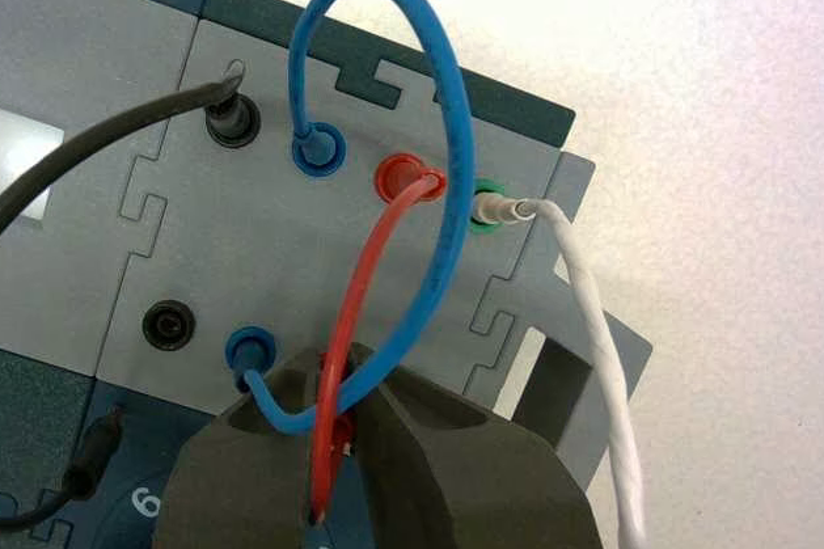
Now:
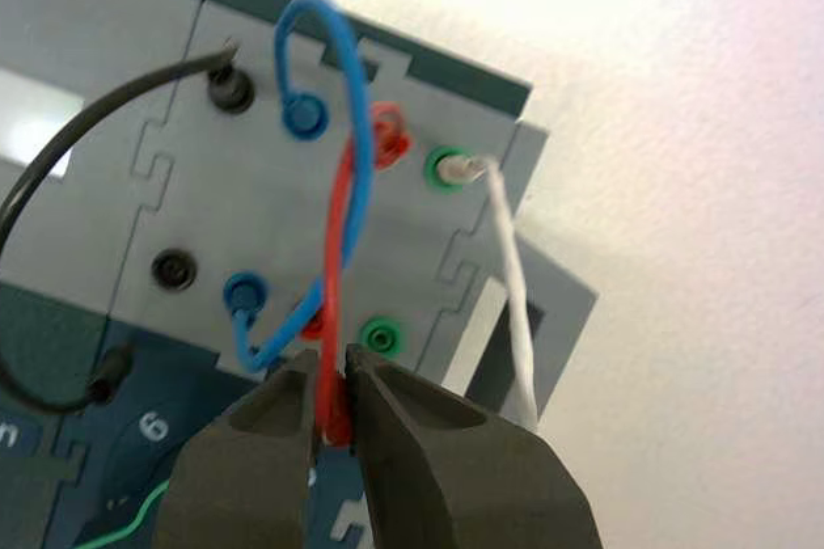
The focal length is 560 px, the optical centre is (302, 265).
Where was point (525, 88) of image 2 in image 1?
[568, 116]
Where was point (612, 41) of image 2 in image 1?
[644, 59]
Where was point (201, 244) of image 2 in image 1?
[199, 295]
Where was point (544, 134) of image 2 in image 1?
[590, 165]
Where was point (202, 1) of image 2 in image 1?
[197, 21]
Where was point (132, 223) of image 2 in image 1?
[121, 272]
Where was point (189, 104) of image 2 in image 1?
[184, 136]
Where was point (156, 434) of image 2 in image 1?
[150, 510]
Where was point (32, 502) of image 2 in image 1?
out of view
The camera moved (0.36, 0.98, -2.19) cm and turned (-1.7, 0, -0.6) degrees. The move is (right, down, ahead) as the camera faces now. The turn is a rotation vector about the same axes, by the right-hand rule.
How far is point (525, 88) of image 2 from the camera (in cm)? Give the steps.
Match in image 1: (568, 116)
Lens distortion: small
With the camera's turn undone = (568, 116) rotated by (1.7, 0, 0.6) degrees = (572, 101)
Parallax in x = 572 − 525 = 47 px
Pixels from centre = 572 − 302 = 270 px
Depth = (focal length × move right − pixels from centre × move ahead) ÷ parallax = (560 × 0.36 − 270 × (-2.19)) ÷ 47 = (201.6 − (-591.3)) ÷ 47 = 792.9 ÷ 47 = 16.9 cm
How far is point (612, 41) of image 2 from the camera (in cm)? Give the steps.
Match in image 1: (644, 59)
Lens distortion: small
With the camera's turn undone = (644, 59) rotated by (1.7, 0, 0.6) degrees = (650, 44)
Parallax in x = 650 − 612 = 38 px
Pixels from centre = 650 − 302 = 348 px
Depth = (focal length × move right − pixels from centre × move ahead) ÷ parallax = (560 × 0.36 − 348 × (-2.19)) ÷ 38 = (201.6 − (-762.12)) ÷ 38 = 963.72 ÷ 38 = 25.4 cm
